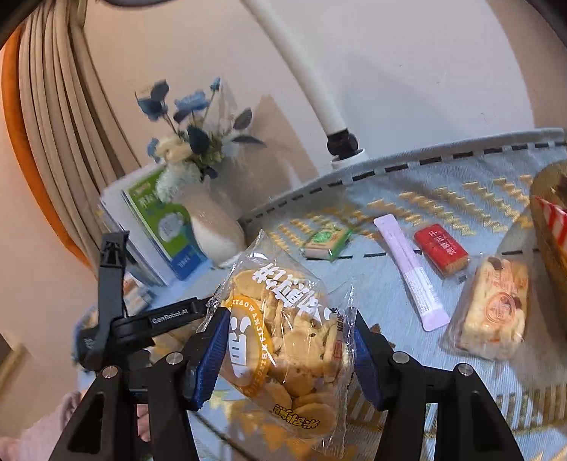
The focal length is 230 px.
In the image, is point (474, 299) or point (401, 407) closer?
point (401, 407)

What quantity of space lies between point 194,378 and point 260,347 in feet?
0.136

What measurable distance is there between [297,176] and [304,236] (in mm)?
113

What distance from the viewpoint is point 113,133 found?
24.59 inches

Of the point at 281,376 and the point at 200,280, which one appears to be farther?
the point at 200,280

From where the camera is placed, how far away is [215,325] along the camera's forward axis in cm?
9.4

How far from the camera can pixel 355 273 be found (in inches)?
9.15

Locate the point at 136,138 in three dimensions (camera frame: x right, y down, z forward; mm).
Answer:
(-492, -323, 633)

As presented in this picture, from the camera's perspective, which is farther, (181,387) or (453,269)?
(453,269)

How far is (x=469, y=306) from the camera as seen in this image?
0.114 meters

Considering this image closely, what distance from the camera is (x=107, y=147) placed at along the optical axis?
608 mm

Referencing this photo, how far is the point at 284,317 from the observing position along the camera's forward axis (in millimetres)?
106

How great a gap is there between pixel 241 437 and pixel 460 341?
0.611ft

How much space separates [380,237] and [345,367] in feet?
0.650

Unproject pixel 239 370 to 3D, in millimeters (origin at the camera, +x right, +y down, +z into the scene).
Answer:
(-22, 68, 97)

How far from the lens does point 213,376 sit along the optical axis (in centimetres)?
7.8

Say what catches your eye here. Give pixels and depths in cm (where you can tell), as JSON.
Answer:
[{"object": "white lamp pole", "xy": [300, 64], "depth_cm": 21.3}, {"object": "pink stick sachet", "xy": [411, 272], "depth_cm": 18.7}, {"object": "green-wrapped snack", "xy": [326, 240], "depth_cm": 28.2}, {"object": "red snack bar", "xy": [441, 249], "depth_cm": 18.7}, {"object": "wicker basket", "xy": [553, 242]}]

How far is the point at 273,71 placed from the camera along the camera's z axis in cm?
31.0
